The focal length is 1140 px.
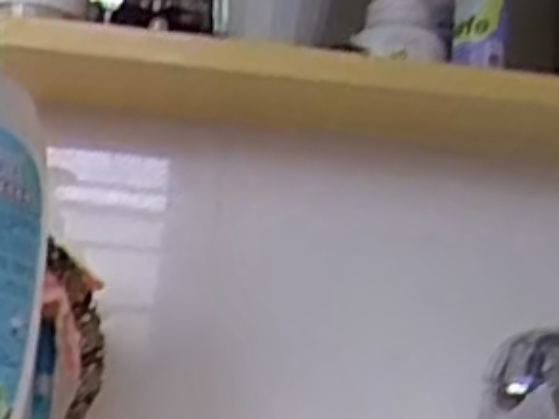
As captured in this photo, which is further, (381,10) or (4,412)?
(381,10)

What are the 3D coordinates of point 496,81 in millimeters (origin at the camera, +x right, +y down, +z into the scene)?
(136, -80, 726)

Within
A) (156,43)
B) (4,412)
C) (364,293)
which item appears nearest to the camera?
(4,412)

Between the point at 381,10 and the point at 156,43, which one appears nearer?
the point at 156,43

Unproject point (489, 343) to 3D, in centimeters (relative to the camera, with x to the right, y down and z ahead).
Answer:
(13.1, 8.4, 71.3)

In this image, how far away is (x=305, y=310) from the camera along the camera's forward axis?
0.82m

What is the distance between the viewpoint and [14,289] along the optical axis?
1.745 feet

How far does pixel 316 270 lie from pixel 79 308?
0.750 feet

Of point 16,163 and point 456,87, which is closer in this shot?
point 16,163

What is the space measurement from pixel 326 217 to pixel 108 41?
0.653ft

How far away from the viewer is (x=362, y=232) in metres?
0.78

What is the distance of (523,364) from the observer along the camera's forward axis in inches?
28.14

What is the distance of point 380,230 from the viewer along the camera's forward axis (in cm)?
77.3

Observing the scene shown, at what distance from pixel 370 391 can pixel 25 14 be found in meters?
0.34

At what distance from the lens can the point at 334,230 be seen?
797 millimetres

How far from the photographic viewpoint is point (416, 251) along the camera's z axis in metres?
0.75

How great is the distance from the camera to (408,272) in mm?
755

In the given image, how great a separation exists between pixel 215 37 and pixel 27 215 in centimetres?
23.1

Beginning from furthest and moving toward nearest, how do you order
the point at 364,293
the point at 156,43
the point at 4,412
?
the point at 364,293 → the point at 156,43 → the point at 4,412

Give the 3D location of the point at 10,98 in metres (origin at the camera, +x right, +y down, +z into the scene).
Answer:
(-0.130, -0.054, 0.545)

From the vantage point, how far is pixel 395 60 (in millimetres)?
741

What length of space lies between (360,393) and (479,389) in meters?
0.10

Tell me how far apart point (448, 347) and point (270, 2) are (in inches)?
9.72
